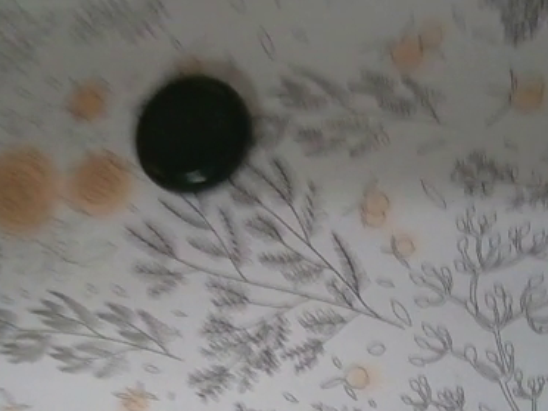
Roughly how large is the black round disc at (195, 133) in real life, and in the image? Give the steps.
Physical size ≈ 4.8 cm
Opposite edges: (136, 133), (252, 133)
Size in pixels = 252 − 136 = 116 px
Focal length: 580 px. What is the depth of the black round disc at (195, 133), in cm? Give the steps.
Distance from the camera = focal length × physical size / size in pixels = 580 × 4.8 / 116 = 24.0 cm
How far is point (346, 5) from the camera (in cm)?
23.2
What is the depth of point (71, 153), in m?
0.262
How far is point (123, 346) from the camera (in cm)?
25.5
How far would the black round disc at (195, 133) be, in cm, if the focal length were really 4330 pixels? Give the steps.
Distance from the camera = focal length × physical size / size in pixels = 4330 × 4.8 / 116 = 179.2 cm
